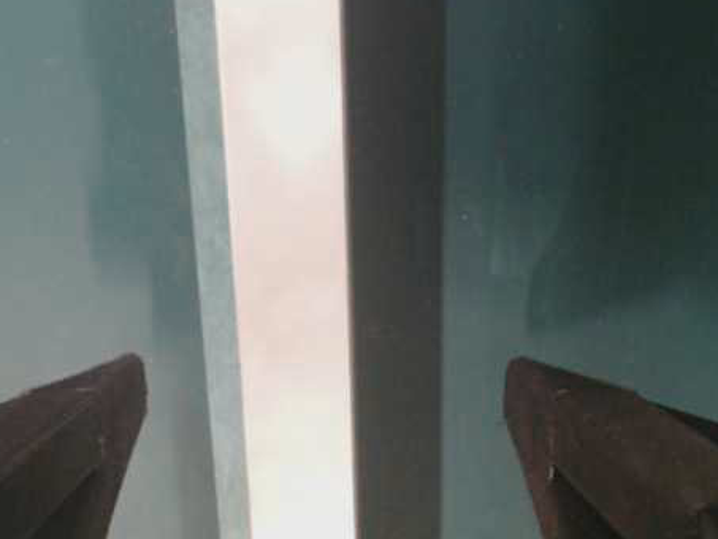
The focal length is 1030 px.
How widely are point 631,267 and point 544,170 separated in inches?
0.90

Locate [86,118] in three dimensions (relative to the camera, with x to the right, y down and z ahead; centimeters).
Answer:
(-4.4, -2.5, 16.8)

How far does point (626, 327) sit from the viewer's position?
17.9cm

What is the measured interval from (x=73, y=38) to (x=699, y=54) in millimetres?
99

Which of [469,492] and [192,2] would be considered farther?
[469,492]

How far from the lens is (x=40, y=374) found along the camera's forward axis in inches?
7.15

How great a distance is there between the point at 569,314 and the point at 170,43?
8.0cm

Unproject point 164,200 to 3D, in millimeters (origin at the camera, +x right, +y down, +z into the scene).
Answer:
(-33, -12, 172)

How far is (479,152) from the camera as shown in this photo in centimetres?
17.0

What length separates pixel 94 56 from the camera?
0.542 feet

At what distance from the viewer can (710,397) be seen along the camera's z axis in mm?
184

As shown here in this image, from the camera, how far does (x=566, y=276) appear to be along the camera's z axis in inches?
6.95

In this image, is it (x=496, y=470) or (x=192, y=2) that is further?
(x=496, y=470)

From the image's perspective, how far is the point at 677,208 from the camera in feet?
0.57

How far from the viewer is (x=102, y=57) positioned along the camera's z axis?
0.542 feet

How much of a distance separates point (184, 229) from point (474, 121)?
51 mm

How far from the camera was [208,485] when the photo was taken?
0.617 ft

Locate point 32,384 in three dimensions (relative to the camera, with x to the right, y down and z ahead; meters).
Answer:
(-0.059, 0.021, 0.182)

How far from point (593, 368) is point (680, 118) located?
0.04 m

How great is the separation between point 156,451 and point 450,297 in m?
0.06
